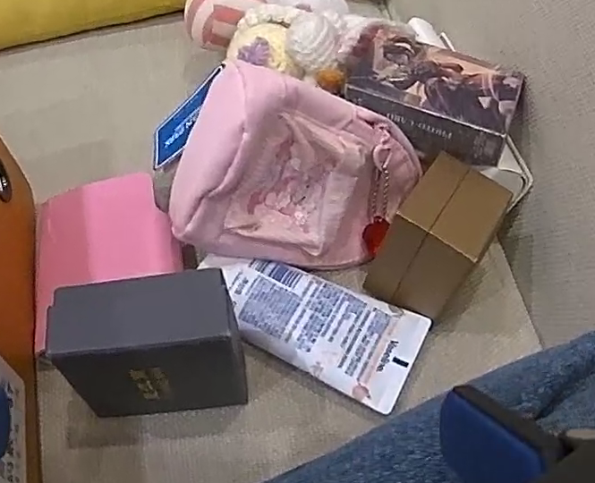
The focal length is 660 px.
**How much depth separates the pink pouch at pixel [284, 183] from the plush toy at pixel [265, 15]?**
6.0 cm.

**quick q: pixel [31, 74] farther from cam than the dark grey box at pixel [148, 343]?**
Yes.

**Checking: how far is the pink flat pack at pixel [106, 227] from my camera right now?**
36.3 cm.

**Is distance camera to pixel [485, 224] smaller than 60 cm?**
Yes.

